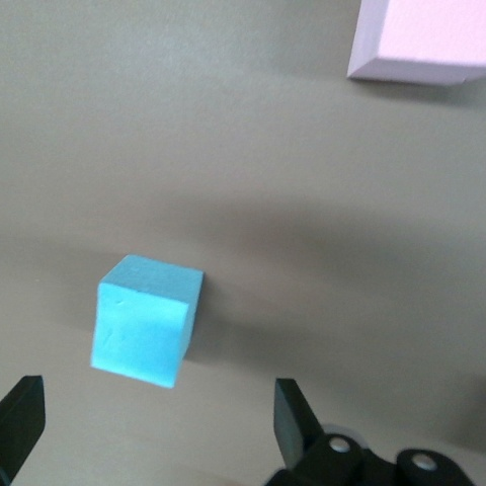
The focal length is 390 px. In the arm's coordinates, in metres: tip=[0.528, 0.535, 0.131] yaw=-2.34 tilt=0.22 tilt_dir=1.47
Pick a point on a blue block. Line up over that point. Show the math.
Blue block: pixel (147, 304)
Spot straight below the gripper: (196, 301)
Offset right in the picture ≈ -0.029 m
Offset up in the picture ≈ 0.003 m
Picture right, in the arm's axes = (cos(yaw), sin(yaw)) = (cos(-2.34), sin(-2.34)) = (-0.696, -0.718)
Picture up, in the arm's axes = (-sin(yaw), cos(yaw)) = (0.718, -0.696)
Move = offset right × picture right + offset up × picture up = -0.029 × (-0.696, -0.718) + 0.003 × (0.718, -0.696) = (0.022, 0.019) m
New position = tip + move = (0.528, 0.535) + (0.022, 0.019) = (0.550, 0.554) m
Length of the move = √(0.022² + 0.019²) = 0.029 m
Lined up already (within 0.02 m)? 0.029 ≥ 0.02, so no
